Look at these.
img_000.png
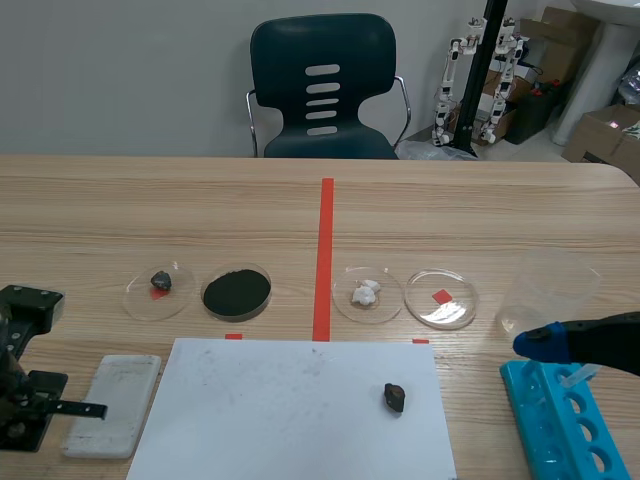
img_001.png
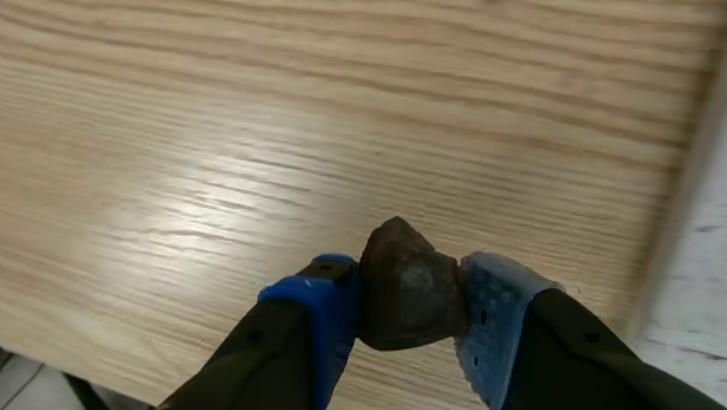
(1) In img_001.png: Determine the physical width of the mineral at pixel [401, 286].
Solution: Maybe 24 millimeters.
